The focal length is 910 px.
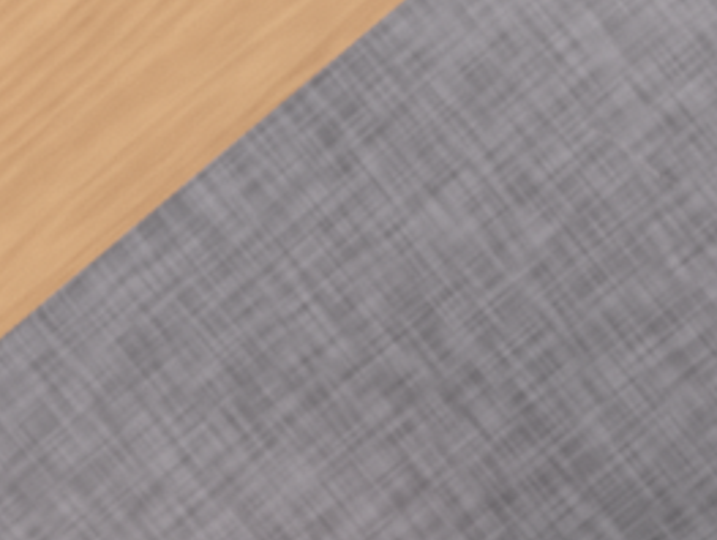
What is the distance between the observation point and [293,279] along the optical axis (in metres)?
0.183

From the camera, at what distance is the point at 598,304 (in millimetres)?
184

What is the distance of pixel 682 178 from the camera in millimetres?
183

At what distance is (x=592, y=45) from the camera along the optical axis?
182 mm

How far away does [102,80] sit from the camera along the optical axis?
94.1 cm
